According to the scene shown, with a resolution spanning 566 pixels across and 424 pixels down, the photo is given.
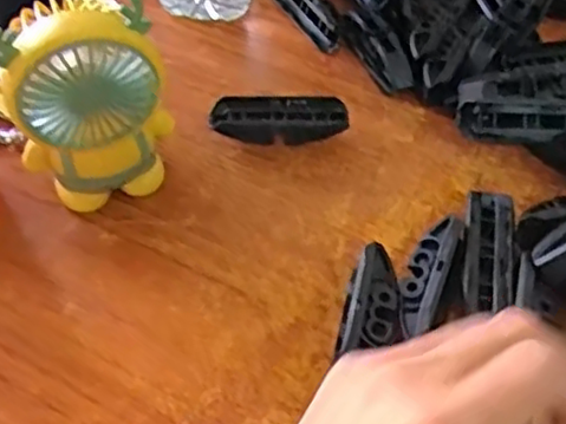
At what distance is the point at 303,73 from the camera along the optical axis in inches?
18.20

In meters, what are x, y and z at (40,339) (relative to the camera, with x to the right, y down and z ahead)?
(-0.105, 0.056, 0.347)

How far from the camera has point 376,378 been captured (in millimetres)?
215

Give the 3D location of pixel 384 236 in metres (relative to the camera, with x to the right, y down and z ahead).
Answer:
(0.050, 0.012, 0.380)

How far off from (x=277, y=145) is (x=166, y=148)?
59 millimetres

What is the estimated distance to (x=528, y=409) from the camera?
20.3 centimetres

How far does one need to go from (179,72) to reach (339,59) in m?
0.10

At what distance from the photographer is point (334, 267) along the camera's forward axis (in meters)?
0.38

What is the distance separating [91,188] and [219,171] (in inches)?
2.64

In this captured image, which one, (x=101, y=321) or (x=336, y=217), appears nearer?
(x=101, y=321)

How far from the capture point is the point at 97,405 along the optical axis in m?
0.33

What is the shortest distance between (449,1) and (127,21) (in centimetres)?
22.6

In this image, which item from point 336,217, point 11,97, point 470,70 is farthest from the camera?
point 470,70

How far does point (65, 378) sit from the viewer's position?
34.1 centimetres

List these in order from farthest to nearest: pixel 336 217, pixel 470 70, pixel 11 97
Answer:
pixel 470 70
pixel 336 217
pixel 11 97

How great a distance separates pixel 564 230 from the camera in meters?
0.35

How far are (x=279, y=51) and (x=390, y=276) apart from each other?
186mm

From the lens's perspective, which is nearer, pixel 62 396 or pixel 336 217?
pixel 62 396

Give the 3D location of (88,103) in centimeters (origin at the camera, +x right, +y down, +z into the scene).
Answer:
(-8.5, -4.8, 34.5)

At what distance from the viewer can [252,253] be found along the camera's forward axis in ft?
1.24

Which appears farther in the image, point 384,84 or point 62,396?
point 384,84

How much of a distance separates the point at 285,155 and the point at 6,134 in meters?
0.15

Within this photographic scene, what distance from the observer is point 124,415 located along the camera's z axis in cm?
32.9
